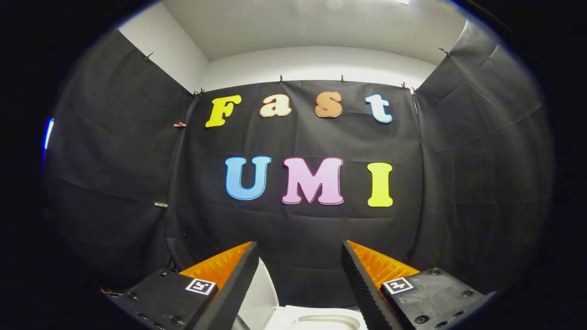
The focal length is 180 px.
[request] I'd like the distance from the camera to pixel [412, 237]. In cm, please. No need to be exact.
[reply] 83 centimetres
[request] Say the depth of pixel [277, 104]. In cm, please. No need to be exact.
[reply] 121 centimetres
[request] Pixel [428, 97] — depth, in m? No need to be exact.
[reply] 1.01 metres
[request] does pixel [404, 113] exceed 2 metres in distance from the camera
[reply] no
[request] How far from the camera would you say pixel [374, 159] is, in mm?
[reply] 1009 millimetres
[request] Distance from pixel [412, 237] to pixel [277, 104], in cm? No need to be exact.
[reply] 139 centimetres
